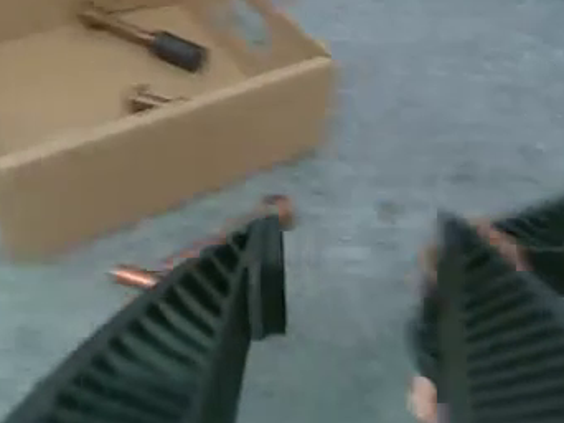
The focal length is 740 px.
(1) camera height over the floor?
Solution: 306 millimeters
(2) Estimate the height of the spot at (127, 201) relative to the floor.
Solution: 19 millimeters
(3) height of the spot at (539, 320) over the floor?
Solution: 225 millimeters
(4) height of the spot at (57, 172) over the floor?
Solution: 55 millimeters
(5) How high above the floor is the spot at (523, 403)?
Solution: 227 millimeters
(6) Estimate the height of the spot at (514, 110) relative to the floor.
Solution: 0 millimeters
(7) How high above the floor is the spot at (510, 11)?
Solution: 0 millimeters
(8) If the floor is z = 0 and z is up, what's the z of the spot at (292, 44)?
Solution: 52 millimeters
